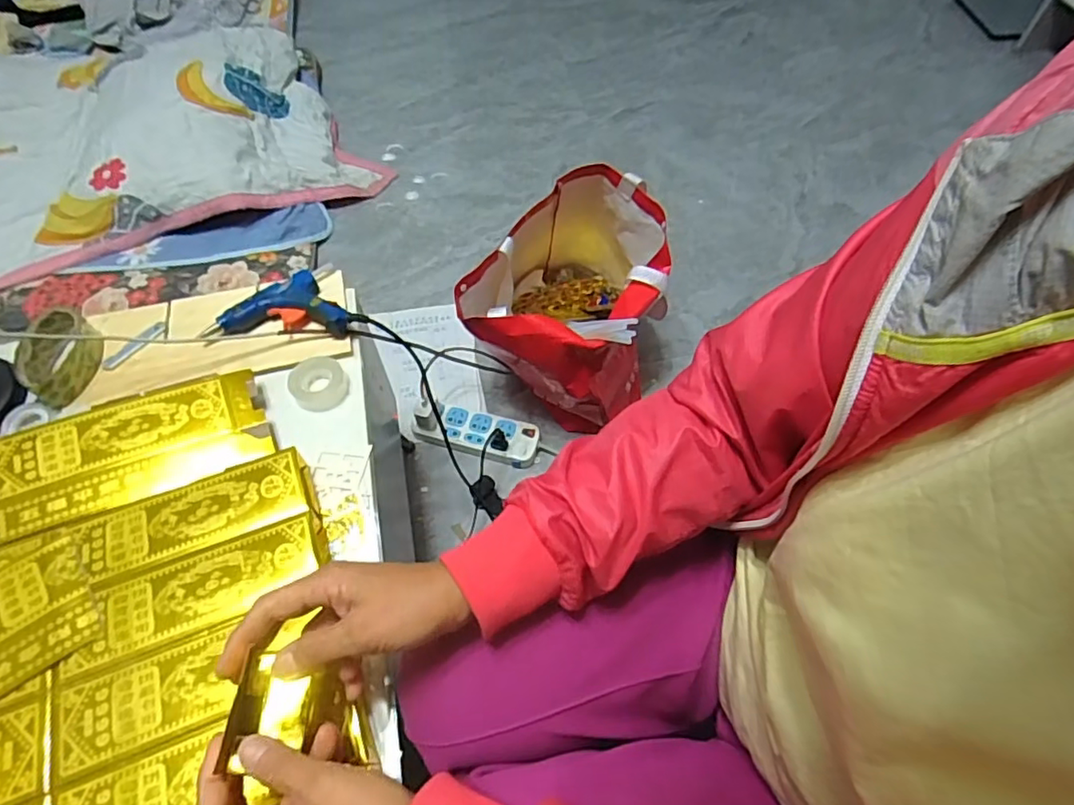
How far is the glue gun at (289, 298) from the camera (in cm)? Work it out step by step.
Endpoints: (219, 315), (359, 317)
True size ≈ 15.1 cm
Apparent size = √((359 - 219)² + (317 - 315)²) = 140 px
Focal length ≈ 590 px
Distance from the camera = focal length · true size / apparent size = 590 · 15.1 / 140 = 63.6 cm
